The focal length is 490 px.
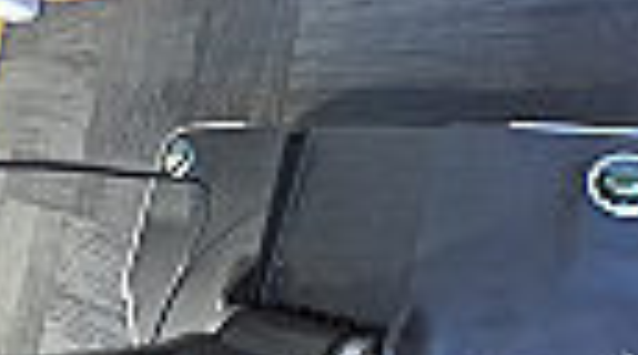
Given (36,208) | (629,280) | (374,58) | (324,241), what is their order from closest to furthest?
(629,280), (324,241), (374,58), (36,208)

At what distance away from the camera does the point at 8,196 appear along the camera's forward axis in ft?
4.591

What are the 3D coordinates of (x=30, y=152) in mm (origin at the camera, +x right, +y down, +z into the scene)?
(-885, -76, 1380)

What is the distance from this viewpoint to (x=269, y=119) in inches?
40.12

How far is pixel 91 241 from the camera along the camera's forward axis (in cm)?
119.6

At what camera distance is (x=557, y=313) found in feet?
1.654

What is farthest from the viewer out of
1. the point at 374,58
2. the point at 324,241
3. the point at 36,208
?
the point at 36,208

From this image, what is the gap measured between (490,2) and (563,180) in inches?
18.18

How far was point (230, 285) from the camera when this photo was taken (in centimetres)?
66.9

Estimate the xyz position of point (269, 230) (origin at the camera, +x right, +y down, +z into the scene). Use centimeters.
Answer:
(-7.1, 7.3, 67.5)

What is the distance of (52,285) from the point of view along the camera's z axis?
123.4 cm

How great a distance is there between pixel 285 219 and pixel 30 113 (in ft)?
3.817

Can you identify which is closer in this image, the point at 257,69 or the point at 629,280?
the point at 629,280

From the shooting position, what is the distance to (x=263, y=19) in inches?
42.29

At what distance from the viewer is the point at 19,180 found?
1.388 m

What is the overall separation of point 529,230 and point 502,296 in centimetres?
7.4

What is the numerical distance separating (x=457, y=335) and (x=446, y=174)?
17.5 cm

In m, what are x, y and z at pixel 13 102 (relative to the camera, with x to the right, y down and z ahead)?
(-1.011, -0.249, 1.480)

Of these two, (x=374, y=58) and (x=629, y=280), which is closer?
(x=629, y=280)

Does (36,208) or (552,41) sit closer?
(552,41)

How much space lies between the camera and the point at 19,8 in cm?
142.2

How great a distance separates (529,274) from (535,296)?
0.072 ft

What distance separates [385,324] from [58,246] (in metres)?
1.032
